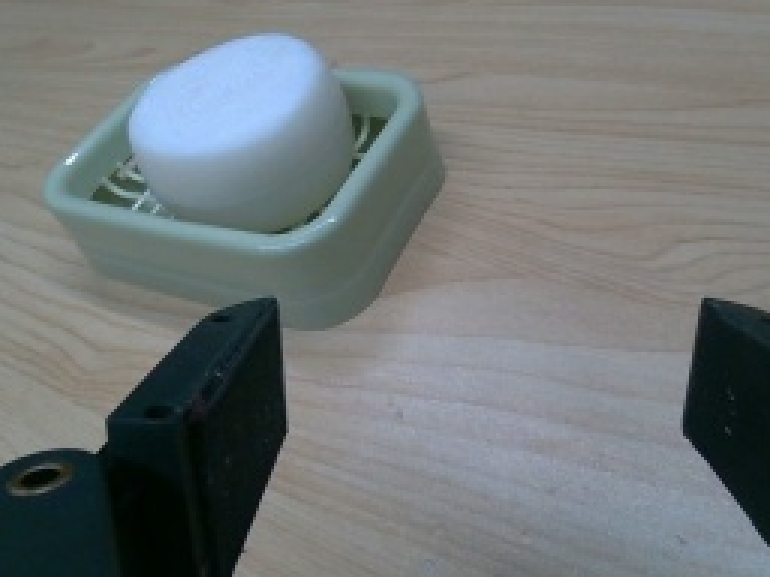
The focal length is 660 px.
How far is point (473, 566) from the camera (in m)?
0.15
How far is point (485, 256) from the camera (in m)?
0.20
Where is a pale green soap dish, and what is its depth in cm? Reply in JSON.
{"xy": [365, 244], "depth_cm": 19.2}
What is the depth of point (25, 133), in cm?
31.8
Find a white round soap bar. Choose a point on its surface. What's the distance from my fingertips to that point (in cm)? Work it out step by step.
Where the fingertips would meet: pixel (483, 356), depth ≈ 11.2 cm
White round soap bar: pixel (239, 115), depth ≈ 18.6 cm
Ahead = object depth - fingertip depth = 18.6 - 11.2 = 7.4 cm
Right of the fingertips ≈ -6.4 cm
Down from the fingertips ≈ -6.4 cm
Total distance = √(ahead² + right² + down²) = √(7.4² + (-6.4)² + (-6.4)²) = 11.7 cm
